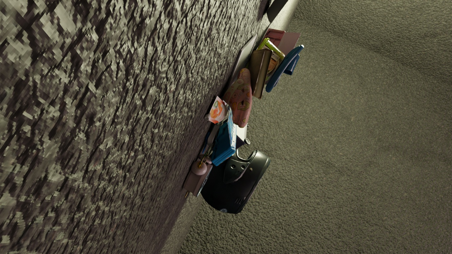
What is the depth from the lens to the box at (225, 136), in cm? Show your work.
Edges: (230, 107), (213, 165)
Physical span parallel to the image plane ≈ 21.0 cm
Span in pixels = √((230 − 213)² + (165 − 107)²) = 60 px
Focal length ≈ 320 px
Distance = focal length × physical span / span in pixels = 320 × 21.0 / 60 = 112.0 cm
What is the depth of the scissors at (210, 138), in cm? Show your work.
Edges: (215, 124), (205, 152)
Physical span parallel to the image plane ≈ 10.1 cm
Span in pixels = √((215 − 205)² + (152 − 124)²) = 30 px
Distance = focal length × physical span / span in pixels = 320 × 10.1 / 30 = 107.7 cm
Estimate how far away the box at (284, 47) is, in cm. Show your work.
Edges: (300, 34), (265, 80)
Physical span parallel to the image plane ≈ 23.2 cm
Span in pixels = √((300 − 265)² + (80 − 34)²) = 58 px
Distance = focal length × physical span / span in pixels = 320 × 23.2 / 58 = 128.0 cm
